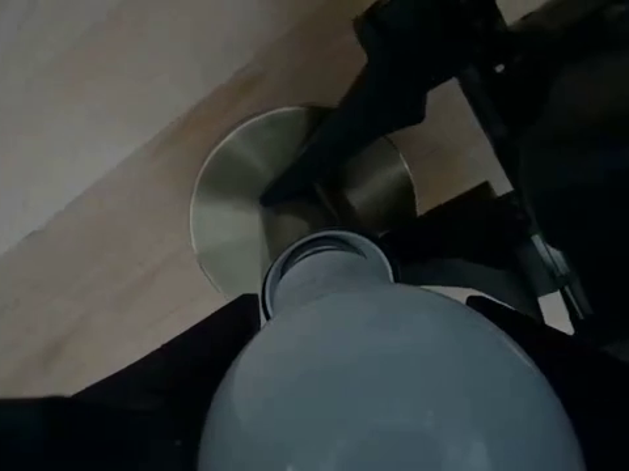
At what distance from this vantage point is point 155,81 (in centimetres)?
16.3

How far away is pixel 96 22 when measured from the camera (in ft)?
0.500

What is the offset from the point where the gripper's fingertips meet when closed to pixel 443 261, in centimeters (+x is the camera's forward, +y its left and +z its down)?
(4.0, -3.4, -1.0)

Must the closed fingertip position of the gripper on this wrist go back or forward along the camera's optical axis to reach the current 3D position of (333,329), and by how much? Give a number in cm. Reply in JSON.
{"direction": "back", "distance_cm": 4.7}

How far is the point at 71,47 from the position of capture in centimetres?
15.4

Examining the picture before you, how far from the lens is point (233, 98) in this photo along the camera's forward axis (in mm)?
170

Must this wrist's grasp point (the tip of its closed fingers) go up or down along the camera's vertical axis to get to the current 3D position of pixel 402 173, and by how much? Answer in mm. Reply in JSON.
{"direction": "up", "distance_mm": 46}

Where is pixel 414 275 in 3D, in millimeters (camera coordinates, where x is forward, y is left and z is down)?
(150, -35, 14)

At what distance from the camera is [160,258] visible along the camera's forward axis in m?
0.187

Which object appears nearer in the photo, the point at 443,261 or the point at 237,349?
the point at 237,349

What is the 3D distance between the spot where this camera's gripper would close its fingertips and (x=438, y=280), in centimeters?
4.7

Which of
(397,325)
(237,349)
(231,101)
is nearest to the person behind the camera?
(397,325)

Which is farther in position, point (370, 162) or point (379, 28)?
point (370, 162)

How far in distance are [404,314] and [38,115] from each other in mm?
161

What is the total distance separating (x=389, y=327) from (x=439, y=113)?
0.155 m

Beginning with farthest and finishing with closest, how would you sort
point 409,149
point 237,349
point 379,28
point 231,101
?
point 409,149 → point 231,101 → point 379,28 → point 237,349

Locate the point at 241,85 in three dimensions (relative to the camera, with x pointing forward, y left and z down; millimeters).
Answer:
(169, 29, -59)

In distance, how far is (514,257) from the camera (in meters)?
0.141

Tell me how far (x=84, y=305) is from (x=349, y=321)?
0.543ft

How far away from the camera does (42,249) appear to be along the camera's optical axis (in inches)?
6.93

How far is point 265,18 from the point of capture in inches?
6.41

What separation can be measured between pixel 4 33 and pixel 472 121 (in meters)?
0.188

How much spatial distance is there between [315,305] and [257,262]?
123mm

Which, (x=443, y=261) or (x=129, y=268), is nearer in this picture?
(x=443, y=261)

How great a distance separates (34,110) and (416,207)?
16.4 cm

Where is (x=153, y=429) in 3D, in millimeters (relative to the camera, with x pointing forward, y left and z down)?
(56, 21, 26)

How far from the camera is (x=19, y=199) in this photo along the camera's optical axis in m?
0.168
